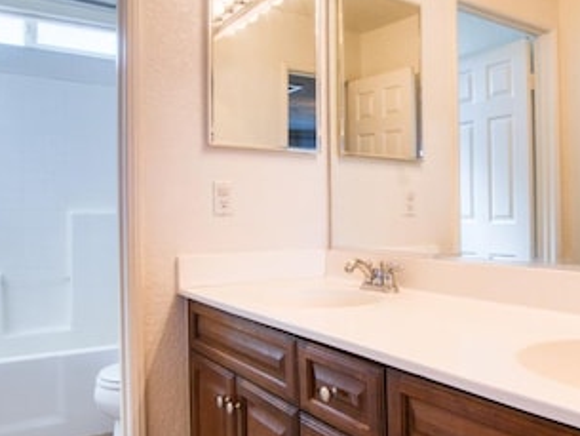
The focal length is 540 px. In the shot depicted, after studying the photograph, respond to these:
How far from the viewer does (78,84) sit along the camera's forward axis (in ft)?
11.2

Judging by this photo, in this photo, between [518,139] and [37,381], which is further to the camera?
[37,381]

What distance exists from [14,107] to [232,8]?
6.24 ft

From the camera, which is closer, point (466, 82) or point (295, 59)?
point (466, 82)

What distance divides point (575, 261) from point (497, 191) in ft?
1.03

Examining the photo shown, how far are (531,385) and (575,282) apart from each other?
1.77ft

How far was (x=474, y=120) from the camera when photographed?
148 centimetres

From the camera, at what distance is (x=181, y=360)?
1848 mm

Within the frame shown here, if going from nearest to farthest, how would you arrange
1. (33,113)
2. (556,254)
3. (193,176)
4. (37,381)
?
(556,254) < (193,176) < (37,381) < (33,113)

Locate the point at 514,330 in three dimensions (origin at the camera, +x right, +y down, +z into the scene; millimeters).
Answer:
(461, 232, 1033)

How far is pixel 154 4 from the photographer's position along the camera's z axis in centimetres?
180

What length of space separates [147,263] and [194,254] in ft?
0.47

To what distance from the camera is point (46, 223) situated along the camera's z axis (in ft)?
11.1

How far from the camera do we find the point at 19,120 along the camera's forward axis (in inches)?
131

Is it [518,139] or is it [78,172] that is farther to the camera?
[78,172]

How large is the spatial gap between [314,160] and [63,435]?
1.81 metres

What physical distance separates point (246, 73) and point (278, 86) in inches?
4.8

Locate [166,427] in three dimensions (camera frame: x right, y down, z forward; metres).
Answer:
(-0.36, 0.66, 1.83)

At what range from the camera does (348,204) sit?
6.56 feet

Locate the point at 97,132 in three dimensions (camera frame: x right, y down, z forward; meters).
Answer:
(-1.08, -0.51, 3.47)

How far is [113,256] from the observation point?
3467 mm

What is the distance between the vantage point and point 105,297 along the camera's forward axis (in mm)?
3456

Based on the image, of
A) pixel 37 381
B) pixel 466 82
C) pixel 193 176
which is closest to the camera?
pixel 466 82
